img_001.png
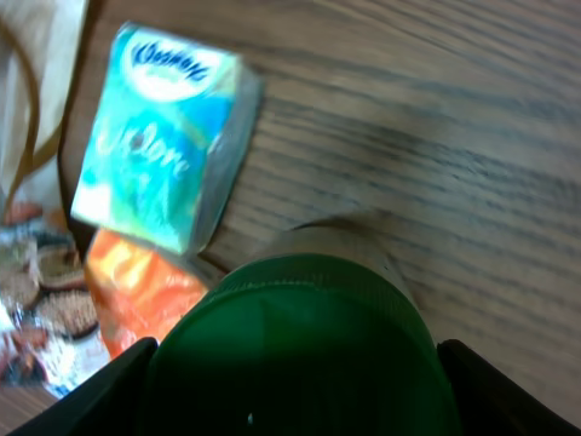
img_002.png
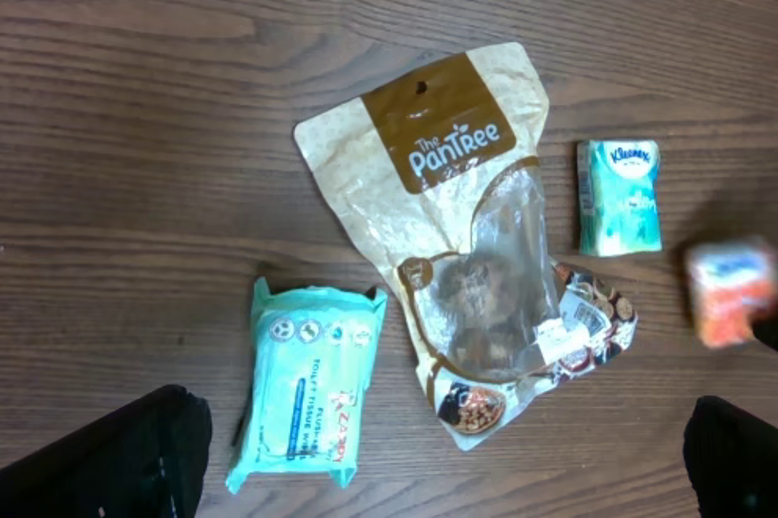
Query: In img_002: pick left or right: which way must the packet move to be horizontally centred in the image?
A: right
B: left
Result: B
